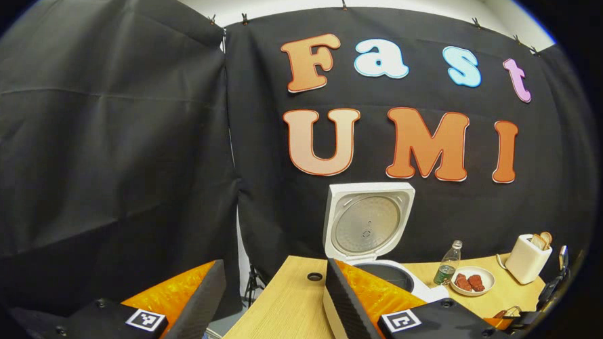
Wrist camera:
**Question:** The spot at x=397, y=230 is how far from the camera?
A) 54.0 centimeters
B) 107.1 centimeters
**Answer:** A

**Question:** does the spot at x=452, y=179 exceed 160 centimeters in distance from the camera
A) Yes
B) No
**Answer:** B

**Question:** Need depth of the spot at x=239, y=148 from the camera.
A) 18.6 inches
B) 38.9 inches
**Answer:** B

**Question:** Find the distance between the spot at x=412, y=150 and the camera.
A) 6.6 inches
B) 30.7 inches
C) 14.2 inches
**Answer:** B

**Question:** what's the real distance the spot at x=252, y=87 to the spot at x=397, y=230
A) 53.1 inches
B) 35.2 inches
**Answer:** B

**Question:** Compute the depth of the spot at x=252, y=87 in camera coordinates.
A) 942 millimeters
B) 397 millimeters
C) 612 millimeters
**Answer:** A

